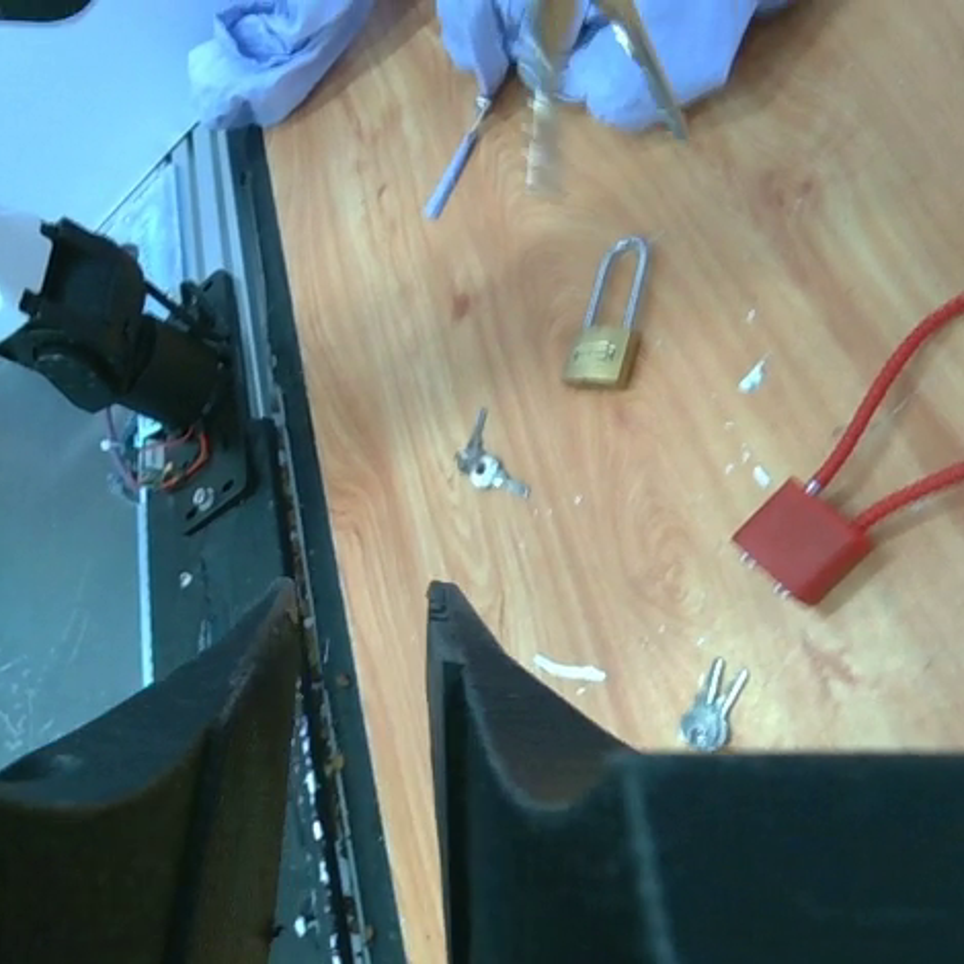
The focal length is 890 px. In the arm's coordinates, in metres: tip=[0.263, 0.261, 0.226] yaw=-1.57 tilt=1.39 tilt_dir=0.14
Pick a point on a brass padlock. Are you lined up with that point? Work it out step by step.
Brass padlock: pixel (599, 359)
Spot straight below the gripper: (763, 769)
Error right in the picture: about -0.035 m
Error up in the picture: about 0.175 m
Picture right, in the arm's axes = (cos(yaw), sin(yaw)) = (cos(-1.57), sin(-1.57)) = (0.001, -1.000)
Picture up, in the arm's axes = (-sin(yaw), cos(yaw)) = (1.000, 0.001)
Move = error right * picture right + error up * picture up = -0.035 * (0.001, -1.000) + 0.175 * (1.000, 0.001) = (0.175, 0.035) m
Target = tip + move = (0.263, 0.261) + (0.175, 0.035) = (0.438, 0.296) m
Distance to move = sqrt(0.175^2 + 0.035^2) = 0.178 m
Lined up (within 0.02 m)? 0.178 >= 0.02, so no
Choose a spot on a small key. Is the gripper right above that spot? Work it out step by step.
Small key: pixel (708, 716)
Spot straight below the gripper: (763, 769)
Error right in the picture: about -0.016 m
Error up in the picture: about 0.020 m
Picture right, in the arm's axes = (cos(yaw), sin(yaw)) = (cos(-1.57), sin(-1.57)) = (0.001, -1.000)
Picture up, in the arm's axes = (-sin(yaw), cos(yaw)) = (1.000, 0.001)
Move = error right * picture right + error up * picture up = -0.016 * (0.001, -1.000) + 0.020 * (1.000, 0.001) = (0.020, 0.016) m
Target = tip + move = (0.263, 0.261) + (0.020, 0.016) = (0.283, 0.277) m
Distance to move = sqrt(0.020^2 + 0.016^2) = 0.026 m
Lined up (within 0.02 m)? 0.026 >= 0.02, so no
